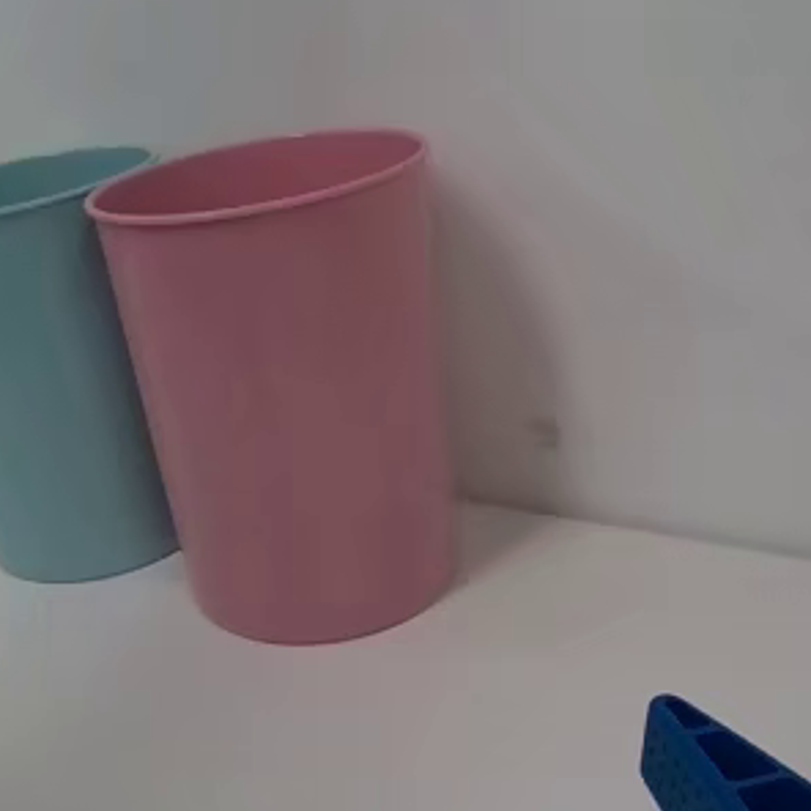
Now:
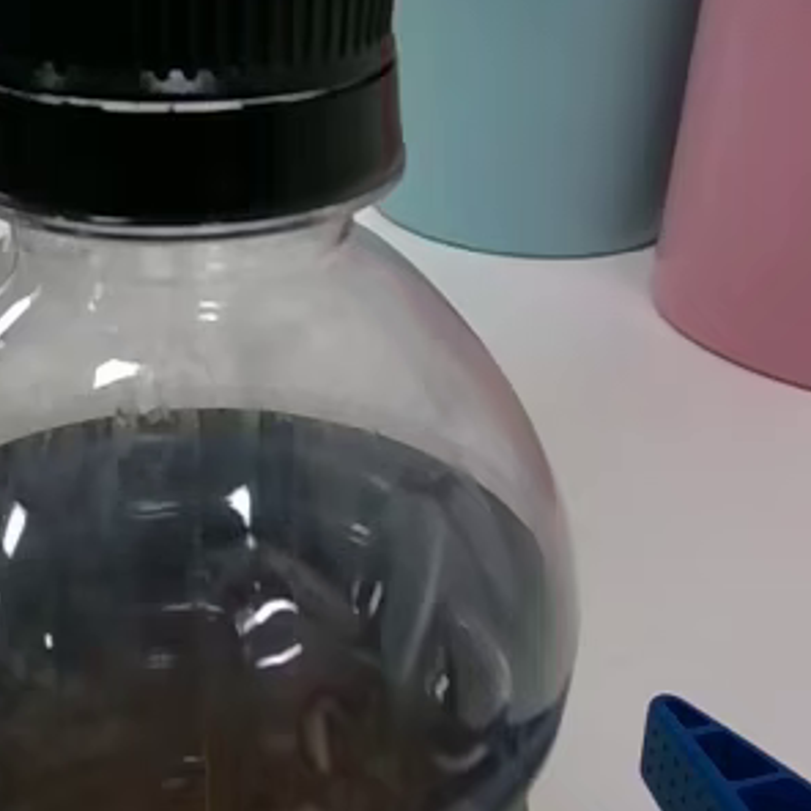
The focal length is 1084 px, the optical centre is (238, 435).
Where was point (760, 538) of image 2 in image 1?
[239, 792]
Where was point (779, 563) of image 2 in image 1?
[249, 808]
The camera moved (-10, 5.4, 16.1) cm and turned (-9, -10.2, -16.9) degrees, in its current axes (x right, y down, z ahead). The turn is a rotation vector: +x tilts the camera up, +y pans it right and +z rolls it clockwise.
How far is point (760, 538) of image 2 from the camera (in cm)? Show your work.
Same point in image 1: (239, 792)
Lens distortion: small
With the camera's turn undone = (239, 792) rotated by (9, 10.2, 16.9) degrees = (351, 628)
Parallax in x = 351 - 760 = -409 px
Pixels from centre = 351 - 238 = 113 px
Depth = (focal length × move right - pixels from centre × move ahead) / parallax = (1084 × (-10) - 113 × 16.1) / (-409) = (-10840 - 1819.3) / (-409) = -12659.3 / (-409) = 31.0 cm
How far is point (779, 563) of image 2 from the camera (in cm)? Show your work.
Same point in image 1: (249, 808)
Lens distortion: small
With the camera's turn undone = (249, 808) rotated by (9, 10.2, 16.9) degrees = (356, 646)
Parallax in x = 356 - 779 = -423 px
Pixels from centre = 356 - 238 = 118 px
Depth = (focal length × move right - pixels from centre × move ahead) / parallax = (1084 × (-10) - 118 × 16.1) / (-423) = (-10840 - 1899.8) / (-423) = -12739.8 / (-423) = 30.1 cm
